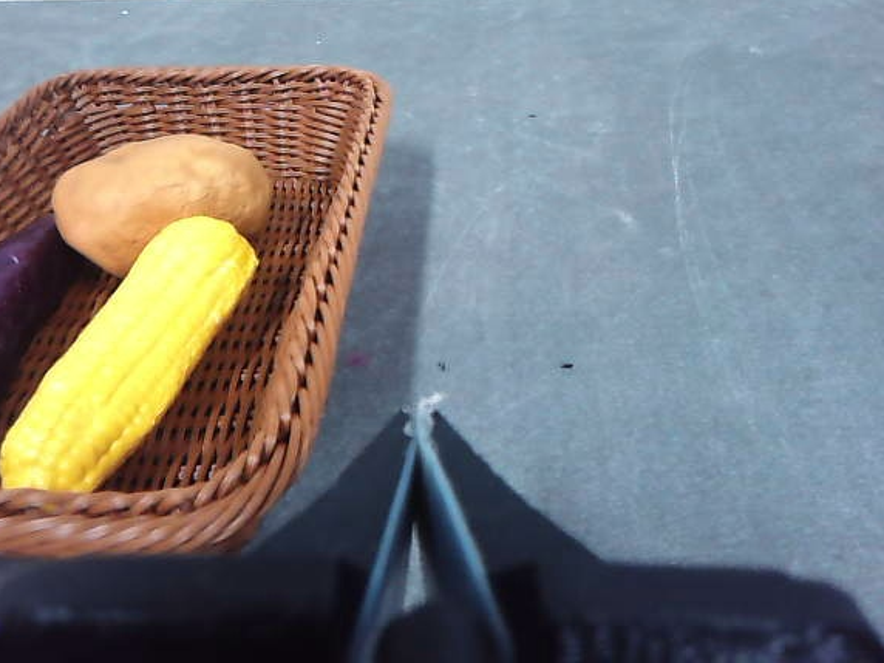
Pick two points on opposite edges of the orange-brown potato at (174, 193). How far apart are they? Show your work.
Actual span: about 8.9 cm
Edges: (58, 228), (264, 167)
Apparent span = sqrt((264 - 58)^2 + (228 - 167)^2) = 215 px
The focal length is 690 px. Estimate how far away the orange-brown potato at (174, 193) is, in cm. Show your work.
Distance from the camera = focal length * actual span / apparent span = 690 * 8.9 / 215 = 28.6 cm
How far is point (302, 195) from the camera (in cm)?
38.4
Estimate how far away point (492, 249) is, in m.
0.36
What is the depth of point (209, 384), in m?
0.28
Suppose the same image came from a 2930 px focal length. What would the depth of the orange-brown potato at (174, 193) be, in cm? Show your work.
Distance from the camera = focal length * actual span / apparent span = 2930 * 8.9 / 215 = 121.3 cm
